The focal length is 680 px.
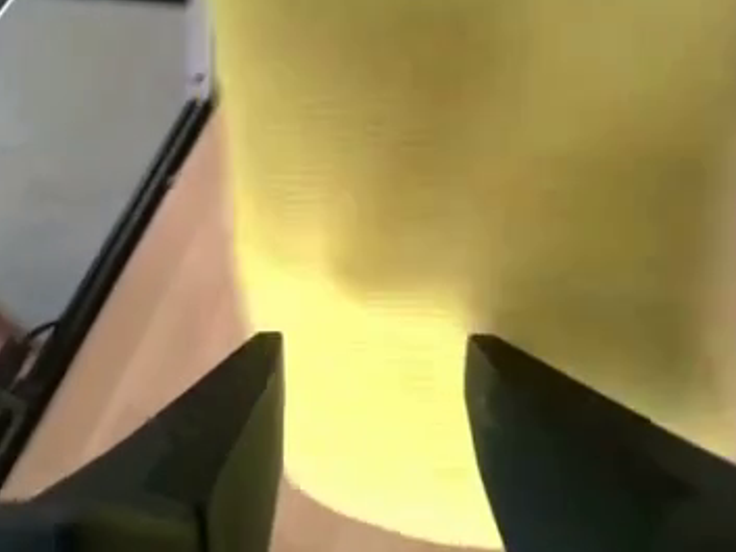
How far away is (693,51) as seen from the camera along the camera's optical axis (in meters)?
0.104

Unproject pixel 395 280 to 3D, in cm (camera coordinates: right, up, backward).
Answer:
(0.4, -0.1, -12.1)

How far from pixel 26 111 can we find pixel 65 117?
0.510ft

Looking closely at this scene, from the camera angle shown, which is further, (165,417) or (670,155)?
(670,155)

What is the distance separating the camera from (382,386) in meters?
0.128

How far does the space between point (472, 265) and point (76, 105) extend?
6.641 ft

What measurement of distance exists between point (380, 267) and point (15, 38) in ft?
7.943

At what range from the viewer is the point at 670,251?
11.6 cm

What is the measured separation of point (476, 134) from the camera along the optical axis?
111 millimetres

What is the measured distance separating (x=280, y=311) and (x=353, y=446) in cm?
3.1

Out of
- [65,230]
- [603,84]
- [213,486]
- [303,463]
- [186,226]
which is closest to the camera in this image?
[213,486]

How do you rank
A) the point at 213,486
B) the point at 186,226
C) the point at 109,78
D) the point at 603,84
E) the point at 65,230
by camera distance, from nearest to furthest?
the point at 213,486 < the point at 603,84 < the point at 186,226 < the point at 65,230 < the point at 109,78

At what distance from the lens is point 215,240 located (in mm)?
521

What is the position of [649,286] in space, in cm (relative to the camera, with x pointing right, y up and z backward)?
(4.6, -0.2, -11.8)

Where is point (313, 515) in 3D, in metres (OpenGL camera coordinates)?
(-0.034, -0.144, -0.409)

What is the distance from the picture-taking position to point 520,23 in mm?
104

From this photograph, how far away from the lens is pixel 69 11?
6.900ft

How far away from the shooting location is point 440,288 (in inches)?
4.72

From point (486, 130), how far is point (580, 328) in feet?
0.124

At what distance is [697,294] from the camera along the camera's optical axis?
119mm

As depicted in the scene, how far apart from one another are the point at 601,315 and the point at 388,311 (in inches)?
1.41

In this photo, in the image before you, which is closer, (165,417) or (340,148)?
(165,417)

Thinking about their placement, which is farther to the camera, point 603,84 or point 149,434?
point 603,84
